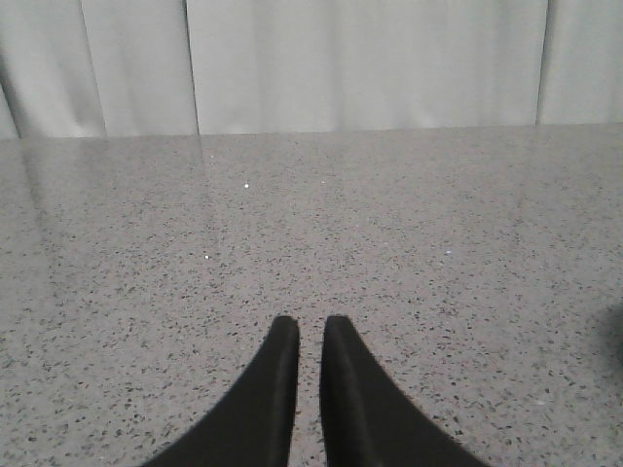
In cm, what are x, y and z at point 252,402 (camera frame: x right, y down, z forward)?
(-0.9, 3.0, 7.6)

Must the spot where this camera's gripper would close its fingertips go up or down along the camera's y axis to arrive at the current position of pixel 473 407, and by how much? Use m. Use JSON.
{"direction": "down", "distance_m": 0.049}

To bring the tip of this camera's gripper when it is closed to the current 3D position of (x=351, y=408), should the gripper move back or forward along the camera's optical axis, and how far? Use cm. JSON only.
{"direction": "back", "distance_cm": 4.1}

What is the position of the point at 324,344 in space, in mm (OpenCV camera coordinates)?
(3, 28, 102)

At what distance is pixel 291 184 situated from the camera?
45.1 cm

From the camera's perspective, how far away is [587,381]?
0.707ft

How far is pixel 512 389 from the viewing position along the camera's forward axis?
21.3cm

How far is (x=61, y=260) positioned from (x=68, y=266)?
0.011m

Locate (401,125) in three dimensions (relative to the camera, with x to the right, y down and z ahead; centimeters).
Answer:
(11.9, -11.9, 64.0)

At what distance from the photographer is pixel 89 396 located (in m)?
0.217

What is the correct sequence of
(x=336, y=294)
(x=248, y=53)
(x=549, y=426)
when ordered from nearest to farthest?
(x=549, y=426)
(x=336, y=294)
(x=248, y=53)

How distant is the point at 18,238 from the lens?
362mm

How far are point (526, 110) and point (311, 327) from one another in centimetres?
49.9

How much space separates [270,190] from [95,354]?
227 millimetres

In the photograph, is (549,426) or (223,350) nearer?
(549,426)

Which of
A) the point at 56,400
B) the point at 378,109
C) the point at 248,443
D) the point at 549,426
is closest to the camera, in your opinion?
the point at 248,443

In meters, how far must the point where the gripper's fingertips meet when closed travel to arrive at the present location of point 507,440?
0.120

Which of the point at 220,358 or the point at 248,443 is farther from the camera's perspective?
the point at 220,358

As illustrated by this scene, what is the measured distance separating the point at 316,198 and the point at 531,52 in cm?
36.8

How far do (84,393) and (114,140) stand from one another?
0.448 metres

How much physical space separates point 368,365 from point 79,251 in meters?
0.307

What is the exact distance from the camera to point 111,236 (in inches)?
14.19

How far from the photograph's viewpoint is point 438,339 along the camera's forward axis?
0.245 metres

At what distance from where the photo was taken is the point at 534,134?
1.892 ft

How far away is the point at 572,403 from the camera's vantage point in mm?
205

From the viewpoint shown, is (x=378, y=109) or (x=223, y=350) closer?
(x=223, y=350)

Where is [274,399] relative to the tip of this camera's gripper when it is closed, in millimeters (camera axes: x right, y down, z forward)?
(-6, -3, -39)
